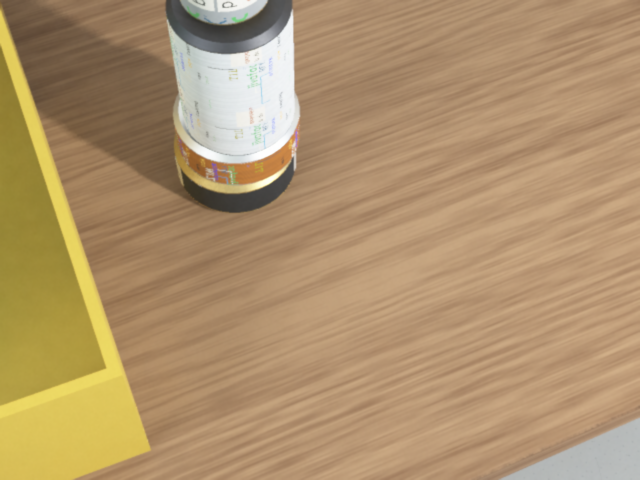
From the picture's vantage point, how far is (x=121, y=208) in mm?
764

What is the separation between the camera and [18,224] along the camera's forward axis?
752 millimetres

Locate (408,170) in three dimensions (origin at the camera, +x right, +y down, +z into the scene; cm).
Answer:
(6.4, -5.0, 78.2)

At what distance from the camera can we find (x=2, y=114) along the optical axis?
0.800 meters

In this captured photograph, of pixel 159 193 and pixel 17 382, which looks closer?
pixel 17 382

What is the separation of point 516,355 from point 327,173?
18.9 cm

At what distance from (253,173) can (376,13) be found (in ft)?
0.701

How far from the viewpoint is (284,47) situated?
2.080 feet

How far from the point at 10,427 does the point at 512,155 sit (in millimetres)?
408

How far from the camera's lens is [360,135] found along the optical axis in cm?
79.7

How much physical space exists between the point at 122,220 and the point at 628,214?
0.358m

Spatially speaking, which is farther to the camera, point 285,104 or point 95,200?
point 95,200

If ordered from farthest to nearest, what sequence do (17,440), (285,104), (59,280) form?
(59,280) → (285,104) → (17,440)

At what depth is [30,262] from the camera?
0.737 m

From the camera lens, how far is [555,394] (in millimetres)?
696

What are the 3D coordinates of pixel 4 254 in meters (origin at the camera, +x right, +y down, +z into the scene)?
(-0.217, 0.010, 0.740)

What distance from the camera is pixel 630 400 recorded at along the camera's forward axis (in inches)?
27.35

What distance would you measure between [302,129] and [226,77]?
17.7 centimetres

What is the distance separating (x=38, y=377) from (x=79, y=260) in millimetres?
127

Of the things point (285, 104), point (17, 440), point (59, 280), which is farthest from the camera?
point (59, 280)

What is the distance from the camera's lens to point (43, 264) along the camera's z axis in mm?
737

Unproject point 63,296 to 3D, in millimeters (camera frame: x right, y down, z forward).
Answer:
(-172, 38, 725)

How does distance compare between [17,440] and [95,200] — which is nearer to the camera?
[17,440]
